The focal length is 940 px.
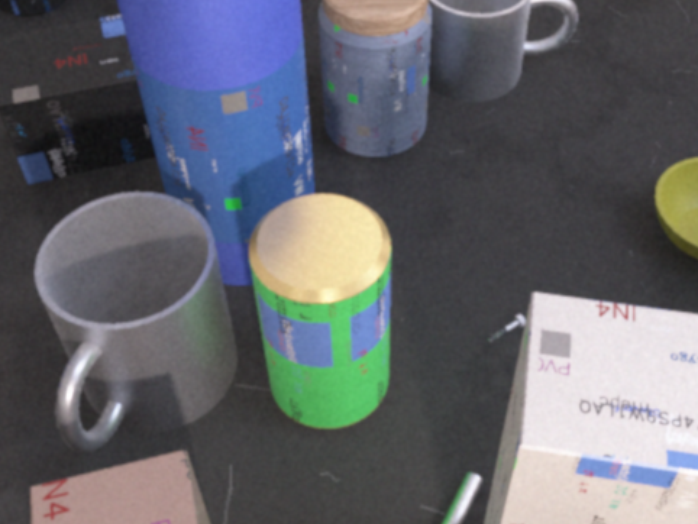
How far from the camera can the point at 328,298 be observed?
1.369 ft

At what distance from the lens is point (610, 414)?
291 millimetres

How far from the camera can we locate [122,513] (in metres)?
0.391

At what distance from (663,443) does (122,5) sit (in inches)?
12.14

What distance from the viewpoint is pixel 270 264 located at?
427 mm

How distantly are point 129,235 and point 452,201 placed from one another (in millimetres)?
213

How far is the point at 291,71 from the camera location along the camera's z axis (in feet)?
1.552

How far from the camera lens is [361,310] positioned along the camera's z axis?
1.418ft

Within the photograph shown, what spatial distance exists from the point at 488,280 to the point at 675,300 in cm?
11.3

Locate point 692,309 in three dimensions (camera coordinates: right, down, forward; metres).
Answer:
(0.206, 0.028, 0.554)

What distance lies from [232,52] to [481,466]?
0.810 feet

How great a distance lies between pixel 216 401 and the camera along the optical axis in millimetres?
521

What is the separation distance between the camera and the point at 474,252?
1.919ft

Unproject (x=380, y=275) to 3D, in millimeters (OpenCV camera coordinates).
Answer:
(14, 6, 427)

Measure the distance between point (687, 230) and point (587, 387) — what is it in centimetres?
32.7

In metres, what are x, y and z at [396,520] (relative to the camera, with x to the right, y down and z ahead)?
(0.024, 0.131, 0.477)

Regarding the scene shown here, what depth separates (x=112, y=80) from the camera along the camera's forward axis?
0.589 m
